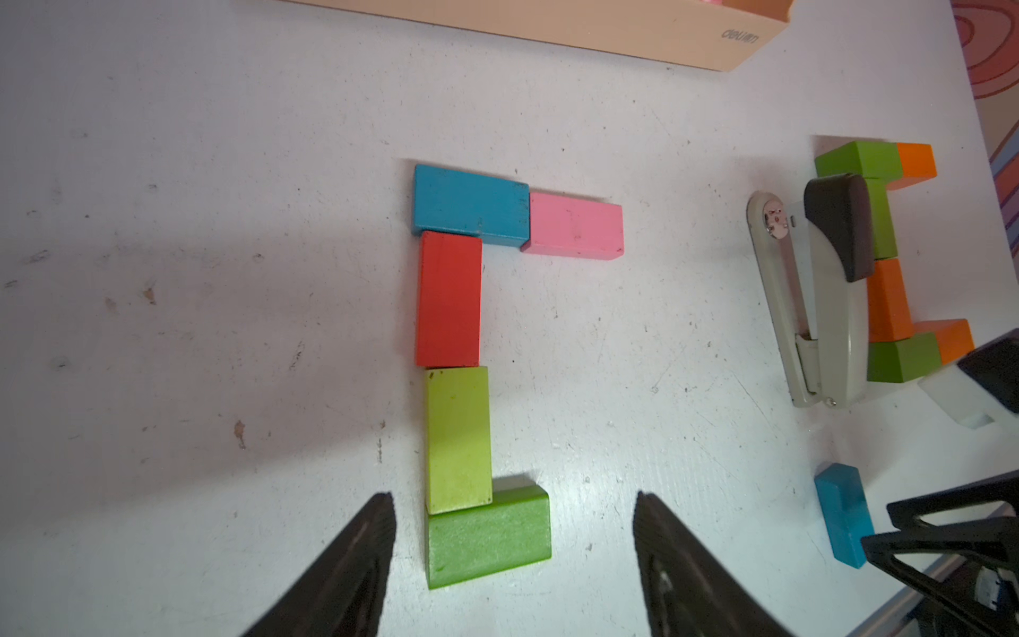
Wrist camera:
The true width of the dark green block at [488, 540] is 3.1 centimetres.
The overall length of the dark green block at [488, 540] works out to 5.9 centimetres.
